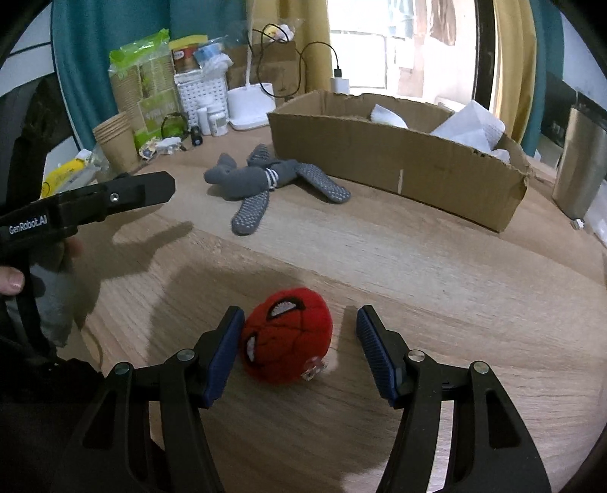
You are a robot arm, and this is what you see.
### For this image, determine the depth of the spot at pixel column 201, row 166. Roughly is fine.
Around 290 mm

### For this image, determine the depth of the spot at pixel column 487, row 346. Roughly is fine.
Around 97 mm

### How far is the spot at pixel column 249, row 283 from where the picture was taken? Roughly is fine.
Around 152 mm

### Which has the lower depth value, the spot at pixel column 377, row 179 or the spot at pixel column 186, row 351?
The spot at pixel column 186, row 351

### Checking: how far is the spot at pixel column 289, row 226 from my camera right now? Roughly is fine.
Around 186 mm

### How far away from the viewer does the spot at pixel column 189, row 264 sit? Roughly is fine.
Around 169 mm

